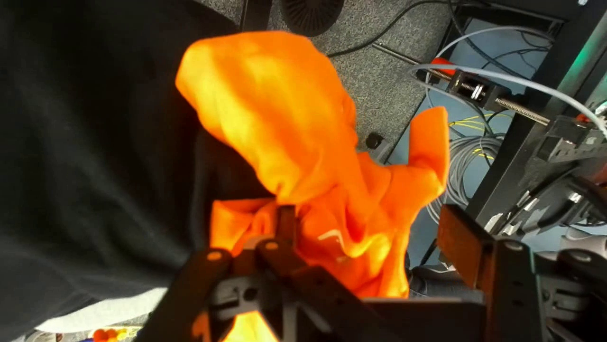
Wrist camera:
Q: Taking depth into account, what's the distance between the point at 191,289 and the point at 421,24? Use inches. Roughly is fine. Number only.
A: 56
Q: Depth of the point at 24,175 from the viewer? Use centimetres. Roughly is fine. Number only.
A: 12
